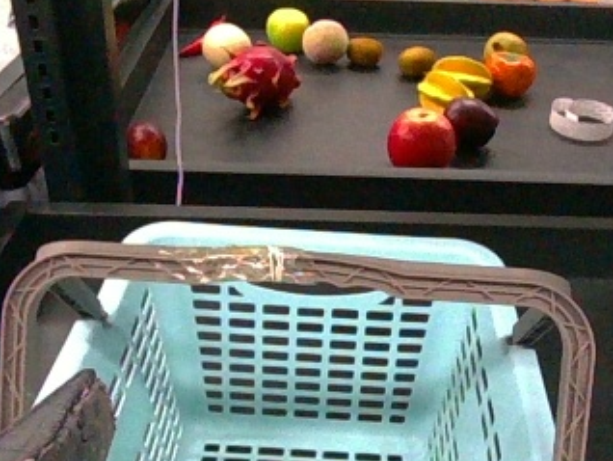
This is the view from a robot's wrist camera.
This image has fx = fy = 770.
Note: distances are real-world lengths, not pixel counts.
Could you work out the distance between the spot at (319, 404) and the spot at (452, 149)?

roughly 21.1 inches

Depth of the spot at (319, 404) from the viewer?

roughly 26.7 inches

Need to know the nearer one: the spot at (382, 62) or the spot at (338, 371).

the spot at (338, 371)

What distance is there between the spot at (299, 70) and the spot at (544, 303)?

roughly 45.0 inches

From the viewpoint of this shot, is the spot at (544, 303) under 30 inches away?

yes

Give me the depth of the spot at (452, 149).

roughly 43.2 inches

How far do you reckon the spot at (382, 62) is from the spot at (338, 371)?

roughly 37.3 inches

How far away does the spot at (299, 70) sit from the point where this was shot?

roughly 57.1 inches

